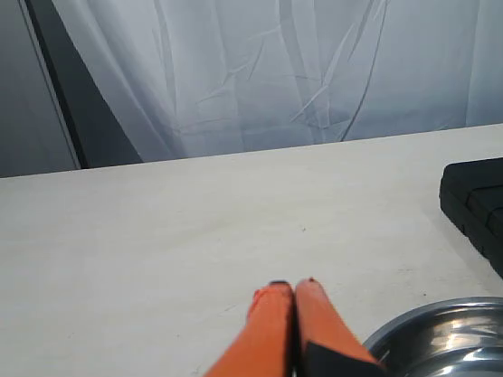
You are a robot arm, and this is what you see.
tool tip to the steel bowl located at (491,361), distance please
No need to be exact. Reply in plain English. It's 26 cm.
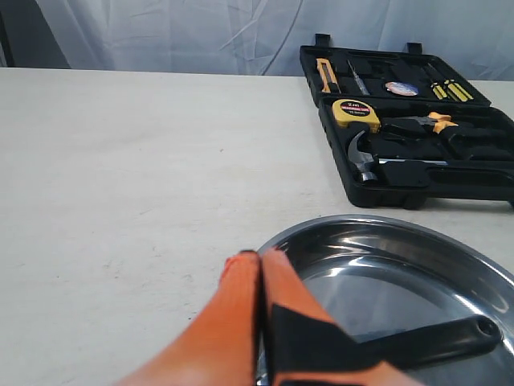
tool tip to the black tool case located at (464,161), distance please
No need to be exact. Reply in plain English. It's 42 cm.
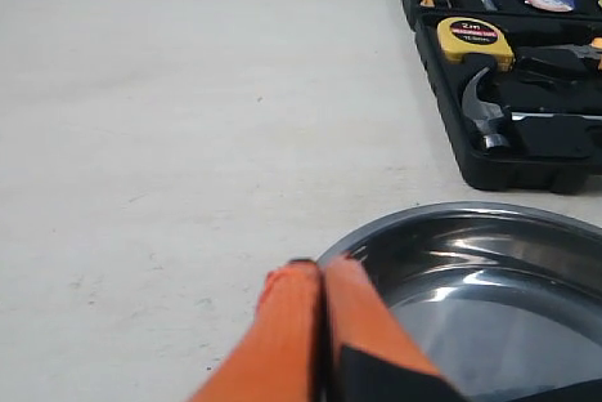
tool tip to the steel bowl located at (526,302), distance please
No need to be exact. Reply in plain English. It's 25 cm.
